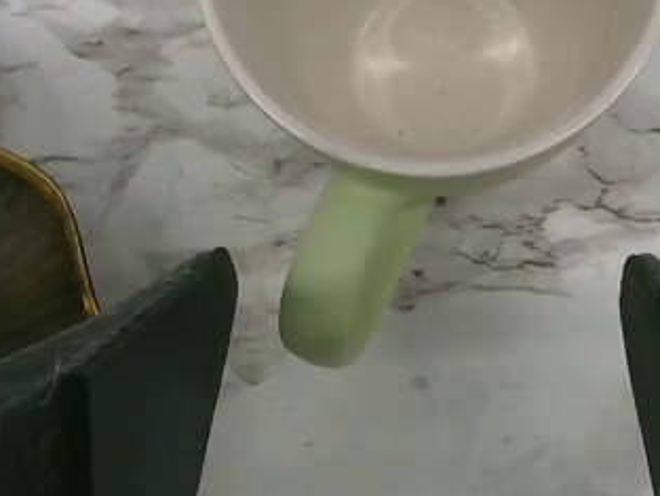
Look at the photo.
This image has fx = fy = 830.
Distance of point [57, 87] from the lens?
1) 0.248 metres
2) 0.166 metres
1

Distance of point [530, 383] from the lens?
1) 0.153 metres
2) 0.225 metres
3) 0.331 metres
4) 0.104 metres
2

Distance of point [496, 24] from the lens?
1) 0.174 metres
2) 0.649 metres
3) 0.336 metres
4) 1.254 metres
1

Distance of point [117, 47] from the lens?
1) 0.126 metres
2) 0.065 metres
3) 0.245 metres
3

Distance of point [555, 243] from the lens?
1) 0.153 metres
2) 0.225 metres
2

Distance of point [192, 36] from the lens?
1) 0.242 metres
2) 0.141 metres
1

